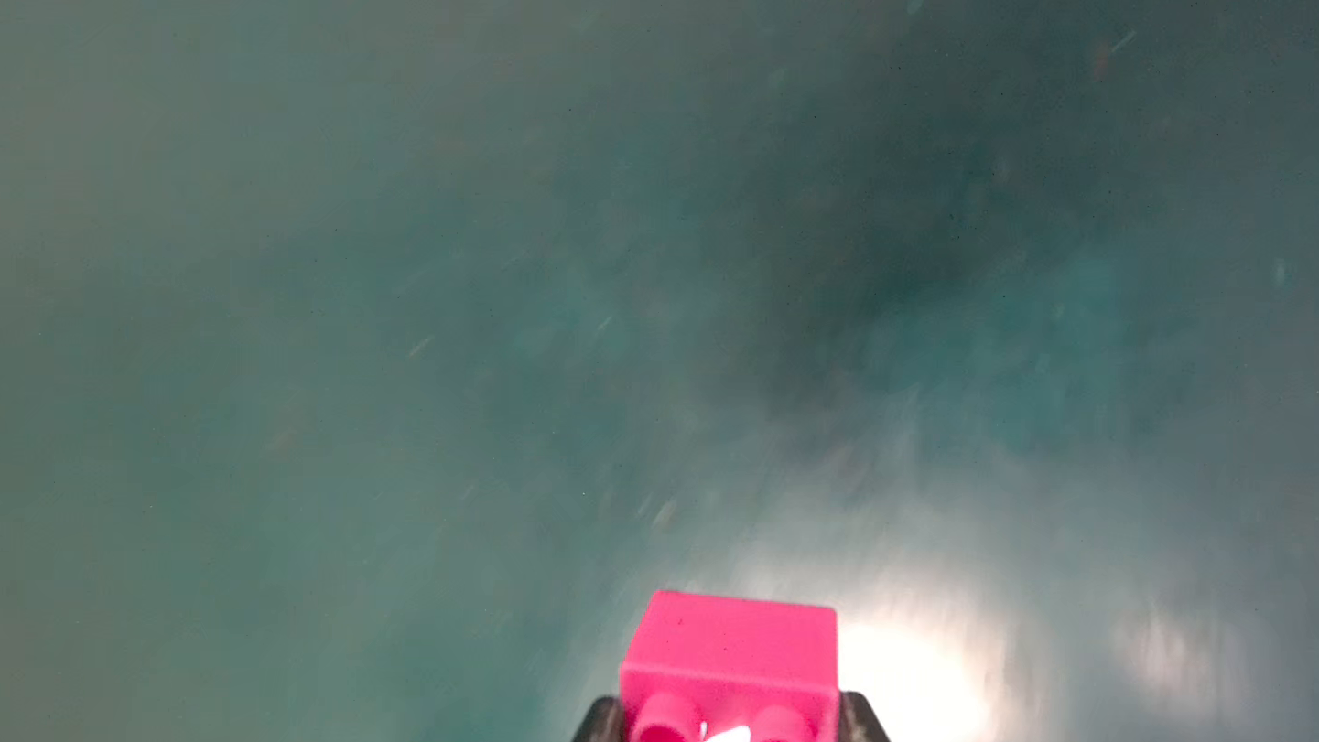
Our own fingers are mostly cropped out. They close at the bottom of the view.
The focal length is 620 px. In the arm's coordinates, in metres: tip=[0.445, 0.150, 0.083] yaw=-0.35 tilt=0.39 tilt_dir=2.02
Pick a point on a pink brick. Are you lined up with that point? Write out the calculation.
Pink brick: pixel (722, 658)
Spot straight below the gripper: (707, 741)
Error right in the image ≈ 0.003 m
Error up in the image ≈ 0.016 m
Image right, in the arm's axes = (cos(yaw), sin(yaw)) = (cos(-0.35), sin(-0.35)) = (0.939, -0.343)
Image up, in the arm's axes = (-sin(yaw), cos(yaw)) = (0.343, 0.939)
Move = error right * image right + error up * image up = 0.003 * (0.939, -0.343) + 0.016 * (0.343, 0.939) = (0.008, 0.014) m
Goal = tip + move = (0.445, 0.150) + (0.008, 0.014) = (0.453, 0.164) m
Length of the move = sqrt(0.008^2 + 0.014^2) = 0.016 m
Lined up (within 0.02 m)? 0.016 < 0.02, so yes
